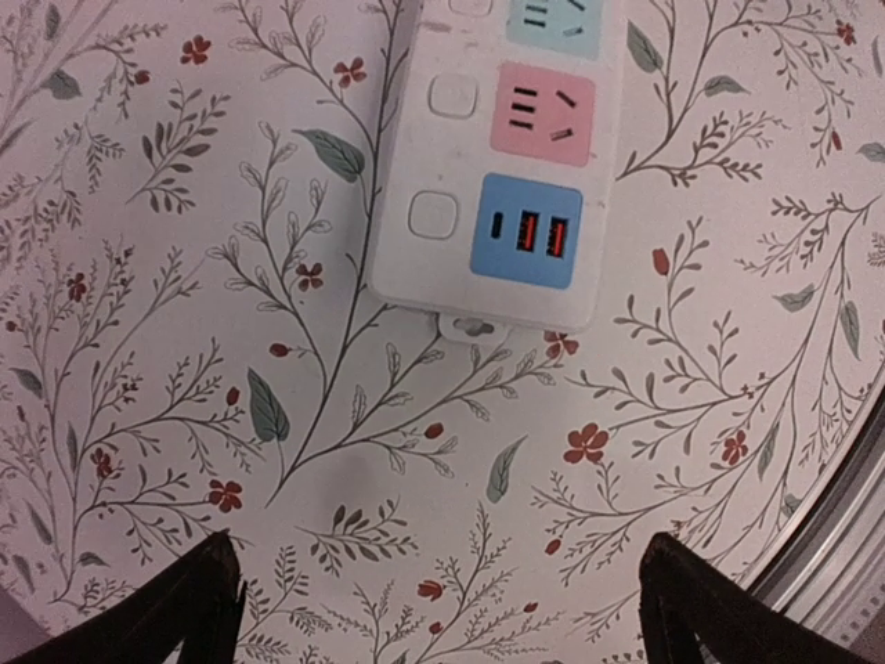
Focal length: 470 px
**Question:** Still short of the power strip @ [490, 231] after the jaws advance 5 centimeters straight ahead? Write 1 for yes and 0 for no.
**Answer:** 1

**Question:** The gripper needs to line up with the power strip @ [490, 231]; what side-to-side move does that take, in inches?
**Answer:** 0.6 inches right to line up with the power strip @ [490, 231].

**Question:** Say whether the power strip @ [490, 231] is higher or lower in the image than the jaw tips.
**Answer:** The power strip @ [490, 231] is higher in the image.

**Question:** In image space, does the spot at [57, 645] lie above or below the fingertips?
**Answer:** The spot at [57, 645] appears below the fingertips in the frame.

